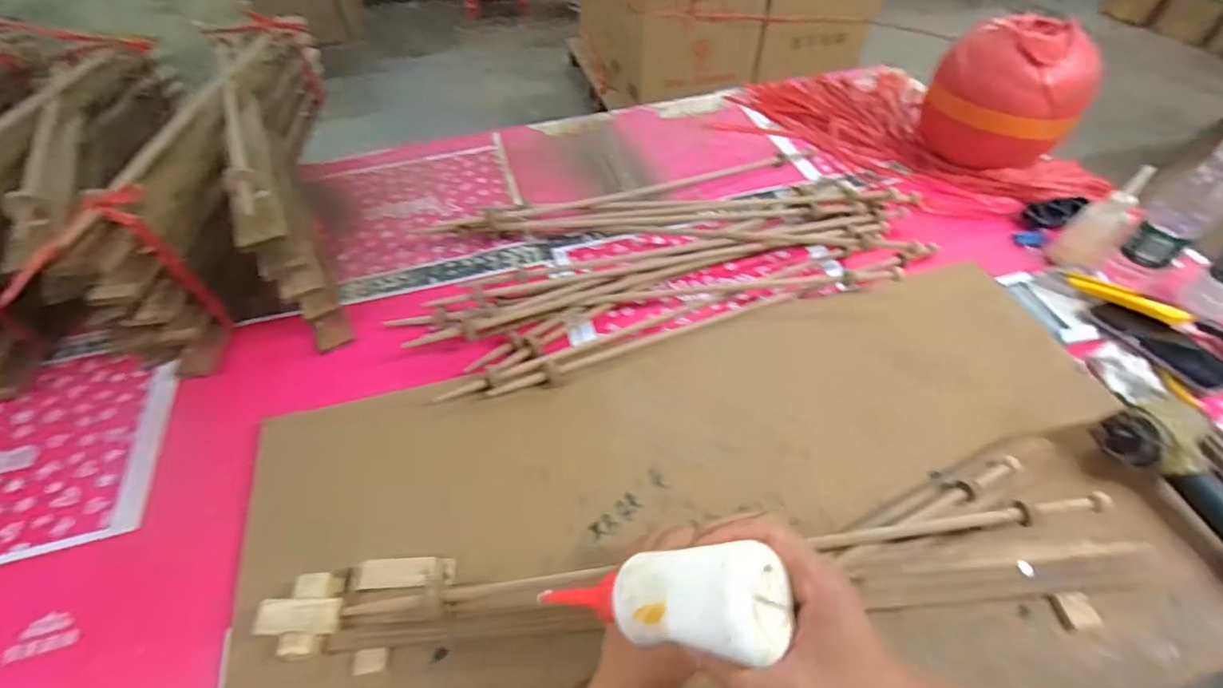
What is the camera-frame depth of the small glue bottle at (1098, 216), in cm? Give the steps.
Opposite edges: (1156, 168), (1060, 267)
Physical size across the line of sight ≈ 19.5 cm
Size in pixels = √((1156 − 1060)² + (267 − 168)²) = 138 px
Focal length ≈ 530 px
Depth = focal length × physical size / size in pixels = 530 × 19.5 / 138 = 74.9 cm
